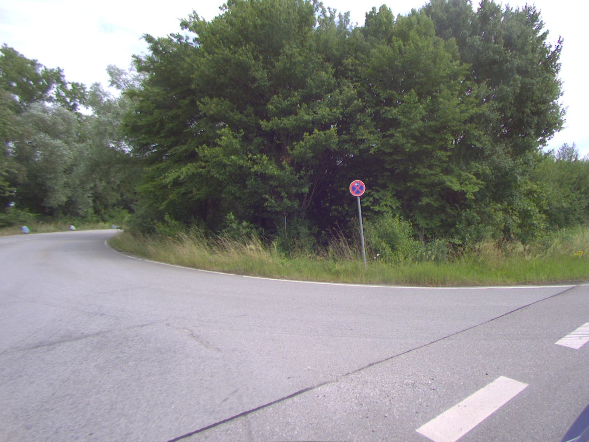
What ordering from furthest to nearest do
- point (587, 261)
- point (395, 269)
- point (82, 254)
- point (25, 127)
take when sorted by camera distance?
point (25, 127), point (82, 254), point (587, 261), point (395, 269)

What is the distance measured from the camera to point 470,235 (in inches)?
487

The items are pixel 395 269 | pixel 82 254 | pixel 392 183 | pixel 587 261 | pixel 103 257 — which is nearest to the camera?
pixel 395 269

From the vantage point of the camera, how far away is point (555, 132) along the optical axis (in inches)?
563

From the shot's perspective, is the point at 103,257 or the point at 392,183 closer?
the point at 392,183

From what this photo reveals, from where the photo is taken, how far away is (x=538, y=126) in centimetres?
1407

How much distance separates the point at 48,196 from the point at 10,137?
647cm

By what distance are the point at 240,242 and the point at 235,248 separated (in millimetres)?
2138

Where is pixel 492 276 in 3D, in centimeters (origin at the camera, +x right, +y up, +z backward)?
(481, -130, -867)

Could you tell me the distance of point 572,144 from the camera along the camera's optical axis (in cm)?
3179

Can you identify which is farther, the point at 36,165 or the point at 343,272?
the point at 36,165

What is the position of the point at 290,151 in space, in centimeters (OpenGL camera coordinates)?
(-12, 223, -1229)

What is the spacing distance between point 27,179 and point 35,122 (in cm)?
583

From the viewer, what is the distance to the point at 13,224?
3649cm

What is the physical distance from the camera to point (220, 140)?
1290 cm

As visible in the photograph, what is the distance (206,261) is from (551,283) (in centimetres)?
929

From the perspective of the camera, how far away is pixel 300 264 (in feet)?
32.5

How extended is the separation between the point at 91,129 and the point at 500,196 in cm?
2398

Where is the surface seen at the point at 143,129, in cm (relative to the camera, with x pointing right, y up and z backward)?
(-692, 404, -1710)

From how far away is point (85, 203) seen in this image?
1886 inches

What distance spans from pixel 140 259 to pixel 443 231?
11054mm

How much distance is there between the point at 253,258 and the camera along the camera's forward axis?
34.5ft
